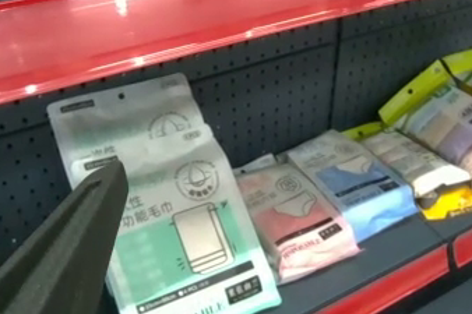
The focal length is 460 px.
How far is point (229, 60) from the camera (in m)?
0.639
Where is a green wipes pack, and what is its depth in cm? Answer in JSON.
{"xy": [189, 277], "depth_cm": 52.5}
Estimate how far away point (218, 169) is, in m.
0.576
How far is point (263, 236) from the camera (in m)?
0.595
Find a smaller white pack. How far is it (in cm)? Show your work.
Location: (425, 169)
Endpoints: (363, 139), (444, 186)
Size in pixels = sqrt((444 - 363)^2 + (186 - 139)^2) = 94 px
Physical size: about 15.1 cm
Depth = focal length * physical size / size in pixels = 460 * 15.1 / 94 = 73.9 cm
